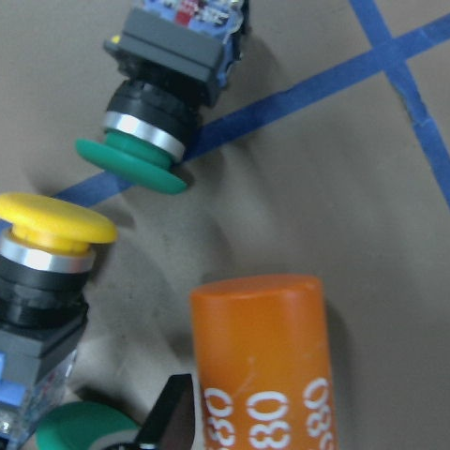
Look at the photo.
[request] Report the horizontal and vertical correction that brings the gripper in line with the yellow button at (x=50, y=224). Measure in centimeters.
[reply] 8.5 cm to the left, 6.1 cm up
